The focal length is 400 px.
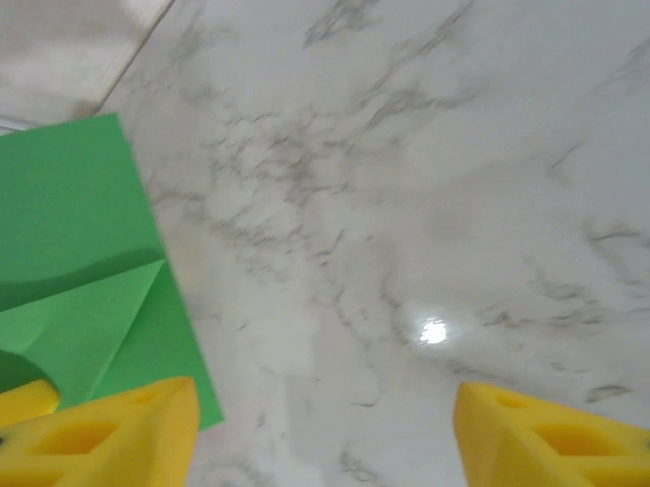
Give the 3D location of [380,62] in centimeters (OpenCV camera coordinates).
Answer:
(3.2, -10.5, 22.7)

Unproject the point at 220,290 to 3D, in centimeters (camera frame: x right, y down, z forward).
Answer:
(-8.9, 3.8, 34.2)

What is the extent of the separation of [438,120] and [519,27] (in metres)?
0.050

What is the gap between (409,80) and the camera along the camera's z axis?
212 mm

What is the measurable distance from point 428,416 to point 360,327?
59mm

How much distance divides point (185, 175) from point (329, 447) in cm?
28.9

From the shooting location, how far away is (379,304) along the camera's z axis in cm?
22.1

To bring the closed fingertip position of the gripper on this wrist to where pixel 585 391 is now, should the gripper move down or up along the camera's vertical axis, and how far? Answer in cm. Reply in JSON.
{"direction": "down", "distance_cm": 1.9}

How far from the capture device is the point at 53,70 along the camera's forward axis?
53.6 cm

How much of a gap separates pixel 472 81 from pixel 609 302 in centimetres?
11.2

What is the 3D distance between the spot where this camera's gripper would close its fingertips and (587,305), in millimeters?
115

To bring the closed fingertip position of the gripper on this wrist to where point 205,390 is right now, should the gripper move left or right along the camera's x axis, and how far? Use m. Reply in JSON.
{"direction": "left", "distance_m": 0.068}

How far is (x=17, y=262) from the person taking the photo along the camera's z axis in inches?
8.33

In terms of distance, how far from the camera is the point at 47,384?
0.642ft

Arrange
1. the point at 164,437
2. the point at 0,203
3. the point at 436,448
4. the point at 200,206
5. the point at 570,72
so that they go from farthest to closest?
the point at 200,206 > the point at 0,203 > the point at 436,448 > the point at 570,72 > the point at 164,437

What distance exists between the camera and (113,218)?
0.752 feet

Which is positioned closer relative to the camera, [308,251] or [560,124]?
[560,124]

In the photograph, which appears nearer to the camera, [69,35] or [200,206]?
[200,206]

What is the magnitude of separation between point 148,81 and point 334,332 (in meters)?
0.410

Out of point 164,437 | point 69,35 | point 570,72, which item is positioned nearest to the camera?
point 164,437

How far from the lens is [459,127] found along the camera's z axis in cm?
19.1

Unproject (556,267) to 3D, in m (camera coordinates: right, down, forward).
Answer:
(0.093, 0.008, 0.159)

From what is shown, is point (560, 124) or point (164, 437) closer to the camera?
point (164, 437)

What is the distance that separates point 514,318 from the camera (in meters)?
0.169

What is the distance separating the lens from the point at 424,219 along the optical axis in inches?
7.99

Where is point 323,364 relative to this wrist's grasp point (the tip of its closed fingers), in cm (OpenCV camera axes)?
(-0.1, 3.8, 15.8)

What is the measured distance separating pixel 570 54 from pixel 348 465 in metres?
0.233
